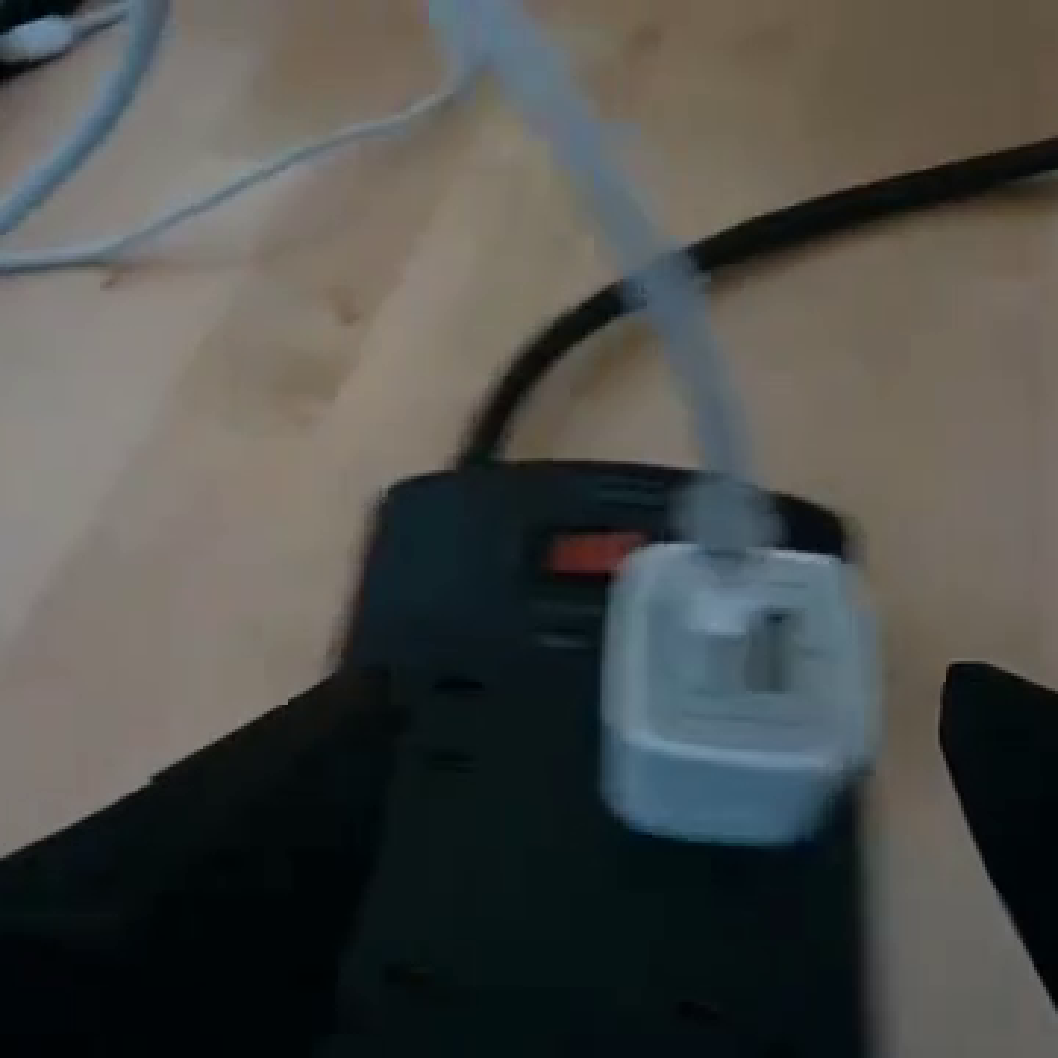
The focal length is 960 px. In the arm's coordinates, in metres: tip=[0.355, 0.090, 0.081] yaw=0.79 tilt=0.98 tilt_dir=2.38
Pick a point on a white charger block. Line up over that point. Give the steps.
White charger block: at (742, 692)
Going straight down, the gripper lands at: (662, 742)
Gap right in the image ≈ 0.011 m
Gap up in the image ≈ 0.006 m
Image right, in the arm's axes = (cos(yaw), sin(yaw)) = (cos(0.79), sin(0.79)) = (0.704, 0.710)
Image up, in the arm's axes = (-sin(yaw), cos(yaw)) = (-0.710, 0.704)
Move = gap right × image right + gap up × image up = 0.011 × (0.704, 0.710) + 0.006 × (-0.710, 0.704) = (0.003, 0.012) m
New position = tip + move = (0.355, 0.090) + (0.003, 0.012) = (0.358, 0.102) m
Length of the move = √(0.003² + 0.012²) = 0.012 m
Lined up before moving (within 0.02 m)? 0.012 < 0.02, so yes
